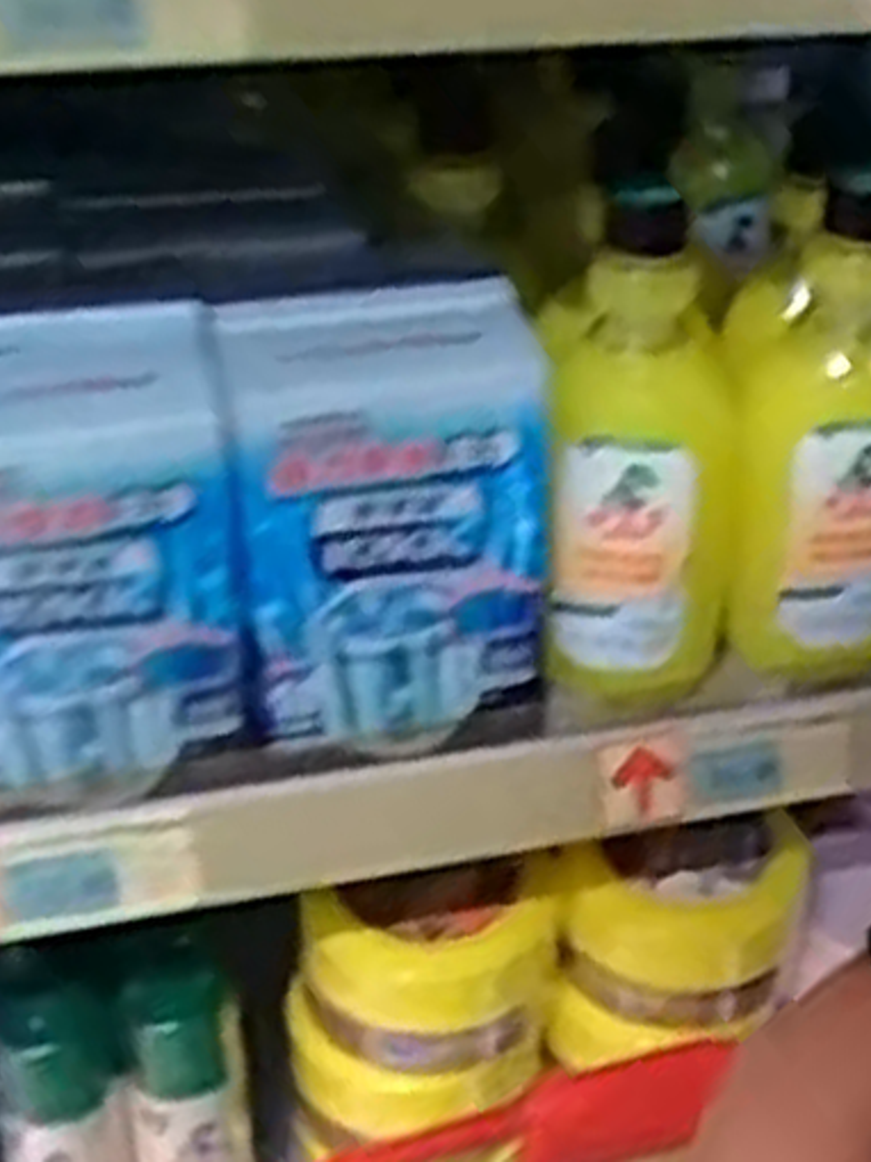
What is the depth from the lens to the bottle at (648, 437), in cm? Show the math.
Edges: (630, 176), (648, 704)
True span parallel to the image plane ≈ 20.1 cm
Span in the image = √((648 − 630)² + (704 − 176)²) = 528 px
Focal length ≈ 1810 px
Distance from the camera = focal length × true span / span in the image = 1810 × 20.1 / 528 = 68.9 cm
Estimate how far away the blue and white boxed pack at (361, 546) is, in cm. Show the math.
Edges: (383, 289), (383, 757)
True span parallel to the image plane ≈ 17.3 cm
Span in the image = 757 − 289 = 468 px
Distance from the camera = focal length × true span / span in the image = 1810 × 17.3 / 468 = 66.9 cm
